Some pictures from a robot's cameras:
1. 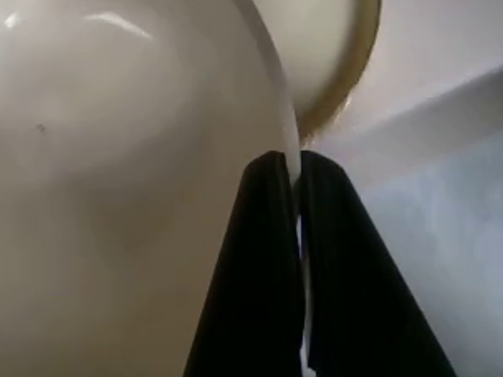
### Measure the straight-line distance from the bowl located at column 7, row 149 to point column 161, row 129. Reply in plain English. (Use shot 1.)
They're about 62 mm apart.

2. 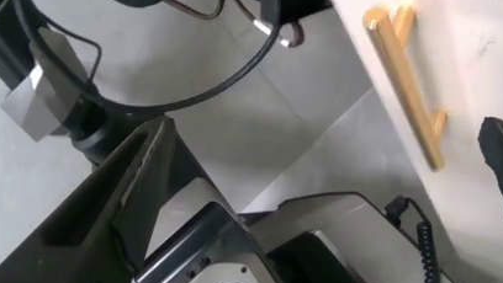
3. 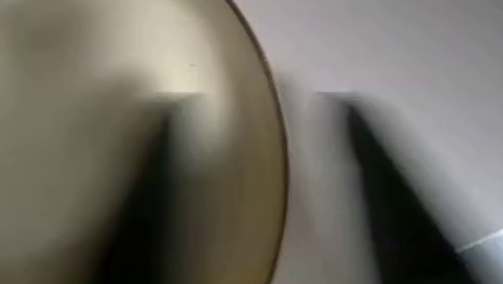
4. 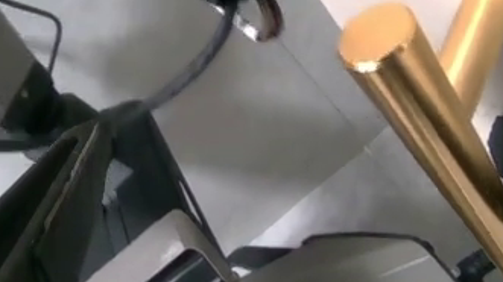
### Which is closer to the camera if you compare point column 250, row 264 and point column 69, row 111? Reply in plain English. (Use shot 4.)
Point column 69, row 111 sits closer.

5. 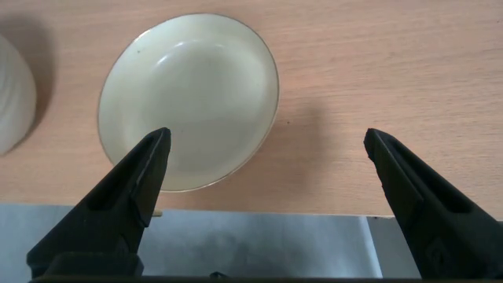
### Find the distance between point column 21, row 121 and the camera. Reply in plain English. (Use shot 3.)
I'd say 179 mm.

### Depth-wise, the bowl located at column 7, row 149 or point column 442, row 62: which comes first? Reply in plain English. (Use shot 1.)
The bowl located at column 7, row 149 is closer.

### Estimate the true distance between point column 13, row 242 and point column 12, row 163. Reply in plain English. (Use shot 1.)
~30 mm

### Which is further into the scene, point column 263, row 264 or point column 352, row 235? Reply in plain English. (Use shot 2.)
The more distant is point column 352, row 235.

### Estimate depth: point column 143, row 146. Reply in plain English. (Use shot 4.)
557 mm from the camera.

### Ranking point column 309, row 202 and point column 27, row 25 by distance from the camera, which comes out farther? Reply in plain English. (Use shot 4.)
It would be point column 309, row 202.

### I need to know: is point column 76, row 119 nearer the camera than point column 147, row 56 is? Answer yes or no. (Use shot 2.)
yes

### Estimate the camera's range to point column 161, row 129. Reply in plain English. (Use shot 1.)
195 mm, roughly.

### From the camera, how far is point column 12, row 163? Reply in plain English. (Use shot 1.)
I'd say 206 mm.

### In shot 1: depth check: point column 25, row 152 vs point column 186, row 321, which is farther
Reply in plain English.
Point column 25, row 152 is deeper.

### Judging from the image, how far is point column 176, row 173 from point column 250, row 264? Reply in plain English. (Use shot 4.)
~237 mm

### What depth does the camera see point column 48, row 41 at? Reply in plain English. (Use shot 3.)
Somewhere near 177 mm.

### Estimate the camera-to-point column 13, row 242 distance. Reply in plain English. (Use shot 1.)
I'd say 203 mm.

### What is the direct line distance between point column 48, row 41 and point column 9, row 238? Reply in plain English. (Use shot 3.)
Roughly 65 mm in a straight line.

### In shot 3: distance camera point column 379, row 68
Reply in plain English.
186 mm.

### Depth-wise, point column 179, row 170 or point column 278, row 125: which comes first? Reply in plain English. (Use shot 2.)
Point column 179, row 170 sits closer.

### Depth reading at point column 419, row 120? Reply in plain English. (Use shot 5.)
It's roughly 187 mm from the lens.

